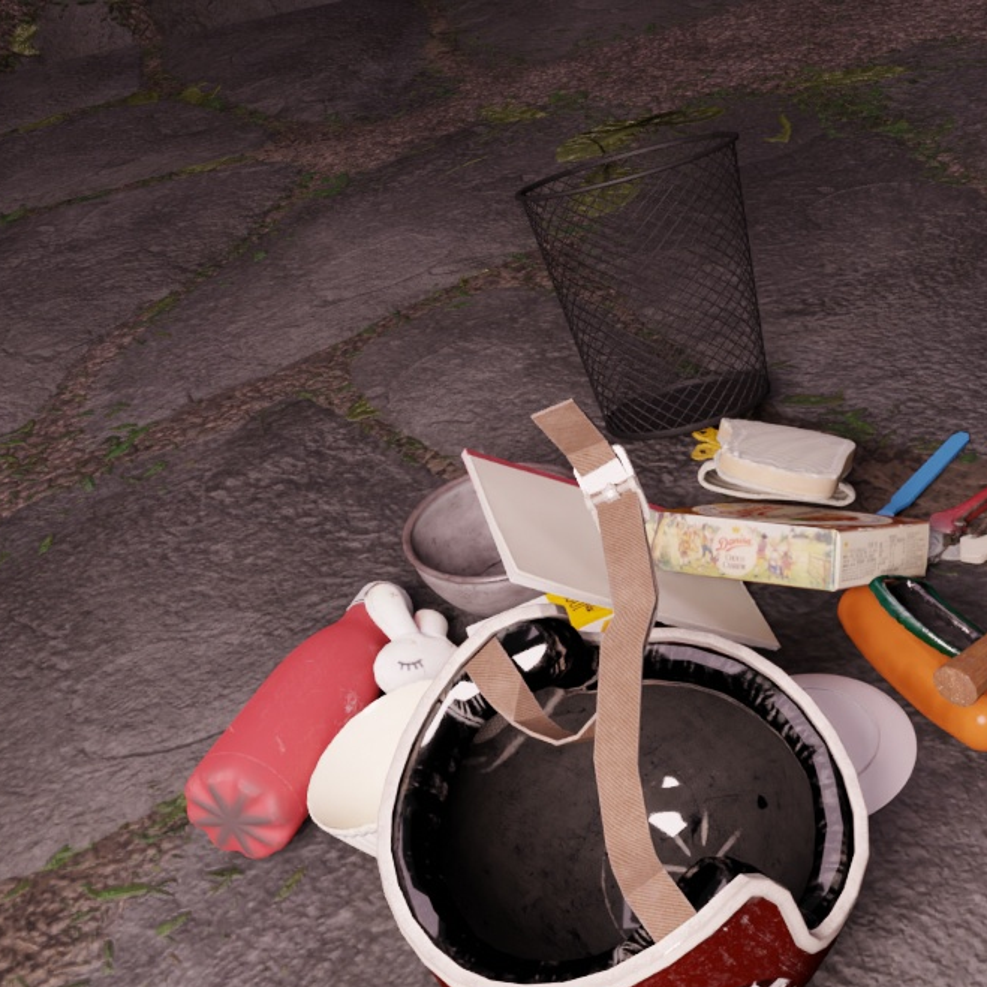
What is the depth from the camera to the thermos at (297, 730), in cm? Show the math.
Edges: (406, 591), (213, 843)
Physical span across the view ≈ 21.5 cm
Span in pixels = √((406 − 213)² + (843 − 591)²) = 317 px
Focal length ≈ 1370 px
Distance from the camera = focal length × physical span / span in pixels = 1370 × 21.5 / 317 = 92.9 cm
